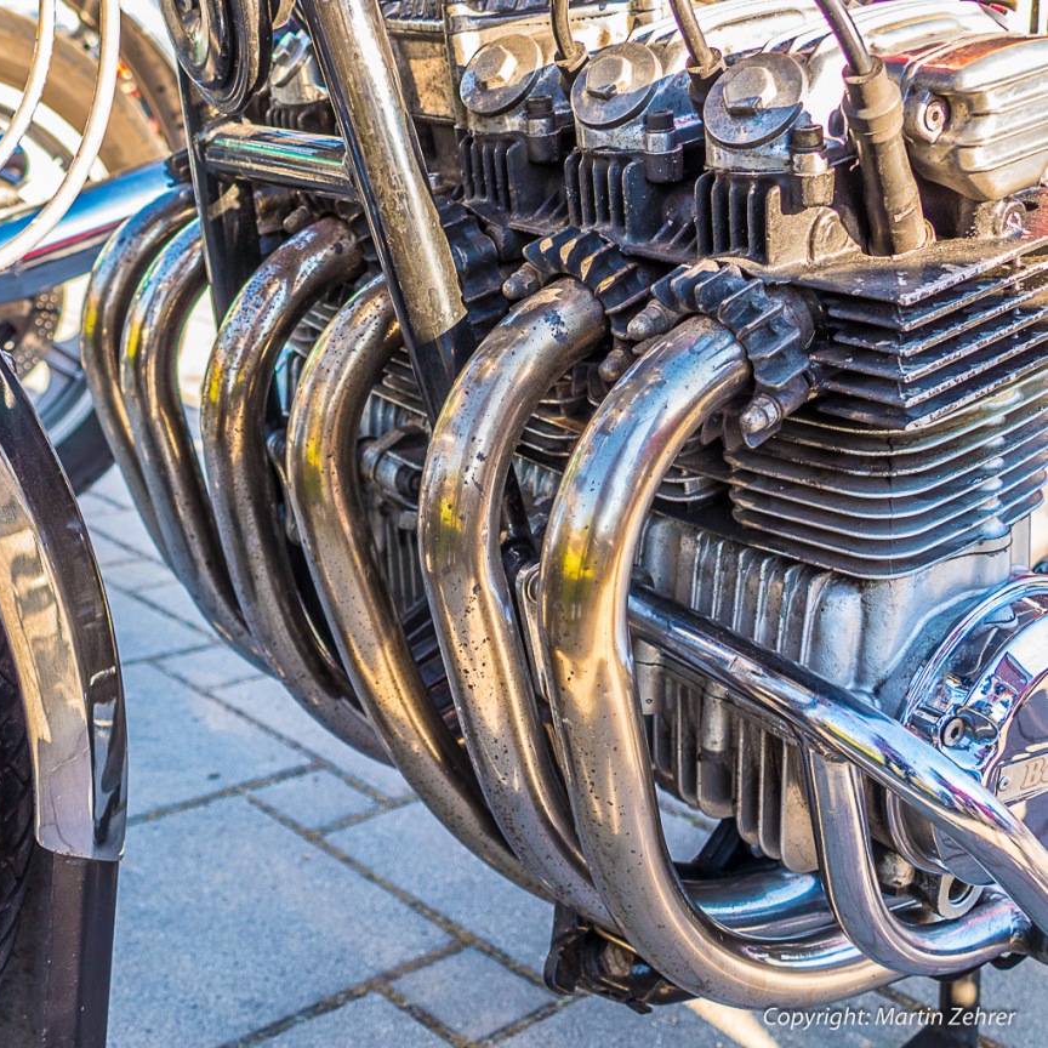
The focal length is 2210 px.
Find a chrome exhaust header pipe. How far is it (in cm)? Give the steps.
Pixel: (609, 687)
Edge pixels: (615, 387), (705, 996)
Span in the image = √((705 − 615)² + (996 − 387)²) = 616 px
Real span ≈ 38.0 cm
Distance from the camera = focal length × real span / span in the image = 2210 × 38.0 / 616 = 136.3 cm
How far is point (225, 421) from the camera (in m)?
1.572
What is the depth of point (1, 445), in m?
1.419
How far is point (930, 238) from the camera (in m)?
1.373
